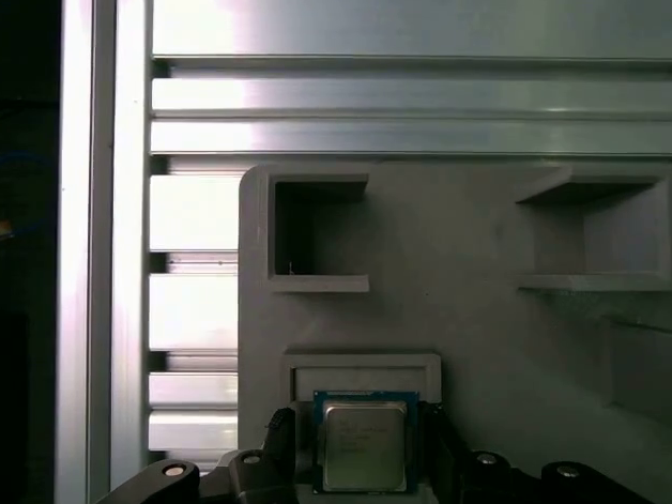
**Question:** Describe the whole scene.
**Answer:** A robot gripper with black fingers is at the bottom of the view, around a square chip with a metal lid and a blue-green edge. Below it is a grey fixture with raised walls and corner-like brackets. The fixture rests on a slotted, silvery metal surface, with a dark area off to the left.

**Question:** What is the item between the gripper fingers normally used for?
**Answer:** Running a computer's calculations

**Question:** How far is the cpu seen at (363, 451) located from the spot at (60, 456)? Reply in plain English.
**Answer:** Measured in 3D, the distance from the cpu seen at (363, 451) to the spot at (60, 456) is 4.8 inches.

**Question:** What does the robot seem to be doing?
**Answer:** It seems to be picking up or placing a computer processor at a grey fixture.

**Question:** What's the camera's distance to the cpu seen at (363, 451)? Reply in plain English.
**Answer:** The camera is separated from the cpu seen at (363, 451) by 5.8 inches.

